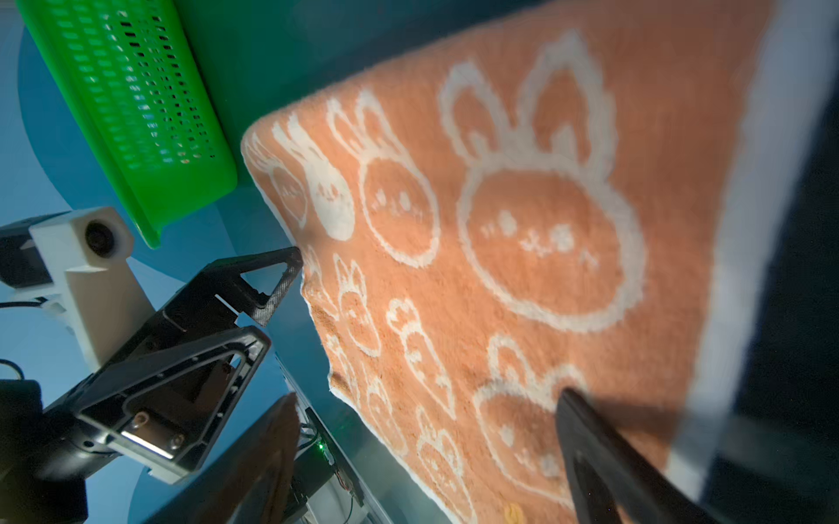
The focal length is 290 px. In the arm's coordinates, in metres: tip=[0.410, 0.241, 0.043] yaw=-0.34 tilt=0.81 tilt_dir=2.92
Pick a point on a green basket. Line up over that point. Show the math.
Green basket: pixel (115, 48)
Spot straight below the gripper: (477, 354)
Offset right in the image ≈ -0.341 m
Offset up in the image ≈ 0.094 m
Image right, in the arm's axes = (cos(yaw), sin(yaw)) = (cos(-0.34), sin(-0.34)) = (0.943, -0.333)
Image up, in the arm's axes = (-sin(yaw), cos(yaw)) = (0.333, 0.943)
Move = offset right * image right + offset up * image up = -0.341 * (0.943, -0.333) + 0.094 * (0.333, 0.943) = (-0.290, 0.202) m
New position = tip + move = (0.410, 0.241) + (-0.290, 0.202) = (0.120, 0.443) m
Distance to move = sqrt((-0.290)^2 + 0.202^2) = 0.353 m
Lined up to begin with (within 0.02 m)? 0.353 >= 0.02, so no
